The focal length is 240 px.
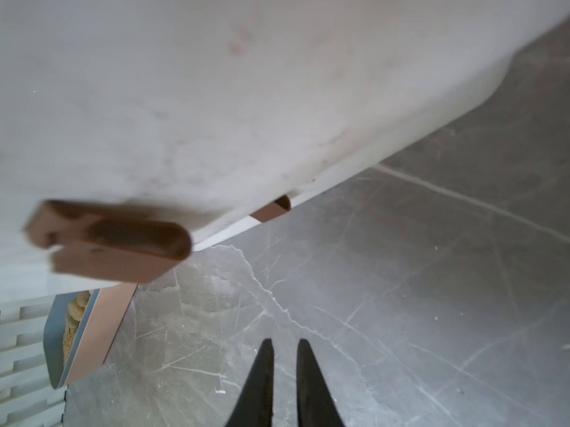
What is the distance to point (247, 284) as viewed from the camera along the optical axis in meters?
0.197

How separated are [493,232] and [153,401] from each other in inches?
12.60

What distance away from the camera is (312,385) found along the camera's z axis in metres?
0.070

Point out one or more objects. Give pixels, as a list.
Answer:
- brown handle (107, 241)

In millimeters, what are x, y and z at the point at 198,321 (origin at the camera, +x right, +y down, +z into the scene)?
(-81, 94, 221)

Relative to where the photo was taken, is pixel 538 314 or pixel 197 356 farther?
pixel 197 356

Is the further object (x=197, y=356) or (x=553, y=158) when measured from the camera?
(x=197, y=356)

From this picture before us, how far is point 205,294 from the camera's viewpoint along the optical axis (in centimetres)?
22.1

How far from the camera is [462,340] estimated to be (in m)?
0.125

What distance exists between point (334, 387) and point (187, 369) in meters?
0.144

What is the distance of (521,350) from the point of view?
0.114 meters

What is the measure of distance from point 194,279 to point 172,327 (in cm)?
5.5

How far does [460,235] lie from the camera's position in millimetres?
130

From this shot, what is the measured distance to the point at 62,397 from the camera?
0.390m

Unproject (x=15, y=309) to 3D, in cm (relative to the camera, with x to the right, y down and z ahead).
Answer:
(-40.1, 13.3, 34.4)

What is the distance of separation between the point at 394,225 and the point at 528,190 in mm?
61

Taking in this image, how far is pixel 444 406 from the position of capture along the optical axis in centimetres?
12.6

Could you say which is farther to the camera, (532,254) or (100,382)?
(100,382)
